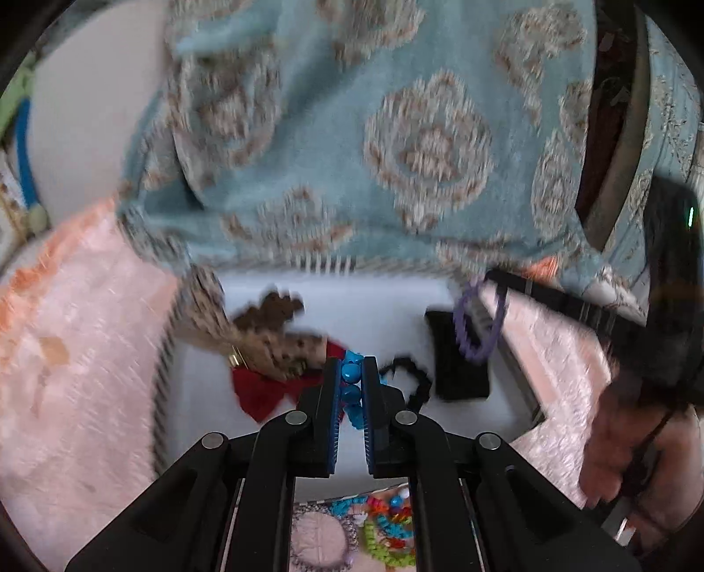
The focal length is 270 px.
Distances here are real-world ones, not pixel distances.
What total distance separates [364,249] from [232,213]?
0.627 ft

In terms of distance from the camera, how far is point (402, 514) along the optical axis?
0.479ft

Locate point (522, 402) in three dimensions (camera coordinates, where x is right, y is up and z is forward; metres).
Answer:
(0.180, -0.113, 0.229)

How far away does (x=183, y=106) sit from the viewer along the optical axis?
23.0 cm

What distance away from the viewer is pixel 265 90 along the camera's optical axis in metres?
0.274

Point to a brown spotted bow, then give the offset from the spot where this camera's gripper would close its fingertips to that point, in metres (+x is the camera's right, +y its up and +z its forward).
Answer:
[273,339], offset (-0.059, 0.002, 0.066)

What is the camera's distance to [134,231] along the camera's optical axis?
282mm

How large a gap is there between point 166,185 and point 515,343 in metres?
0.525

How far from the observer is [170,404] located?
162mm

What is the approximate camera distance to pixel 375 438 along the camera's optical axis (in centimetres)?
7.1

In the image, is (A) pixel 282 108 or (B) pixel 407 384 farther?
(A) pixel 282 108

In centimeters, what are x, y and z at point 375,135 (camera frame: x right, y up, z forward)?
(3.3, 22.3, 33.0)

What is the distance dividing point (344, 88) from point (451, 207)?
0.240 meters

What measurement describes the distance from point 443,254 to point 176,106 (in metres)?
0.445

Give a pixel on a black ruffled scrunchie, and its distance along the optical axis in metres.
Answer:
(409, 379), 0.245 metres

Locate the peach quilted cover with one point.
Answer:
(79, 352)

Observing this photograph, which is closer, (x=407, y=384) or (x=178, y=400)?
(x=178, y=400)

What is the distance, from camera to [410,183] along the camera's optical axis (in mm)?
363

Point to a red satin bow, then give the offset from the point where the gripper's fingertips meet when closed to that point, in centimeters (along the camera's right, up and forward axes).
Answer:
(264, 392), offset (-6.7, -4.0, 6.1)

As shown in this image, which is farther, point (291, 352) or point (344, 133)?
point (344, 133)

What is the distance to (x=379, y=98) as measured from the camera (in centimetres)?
30.9
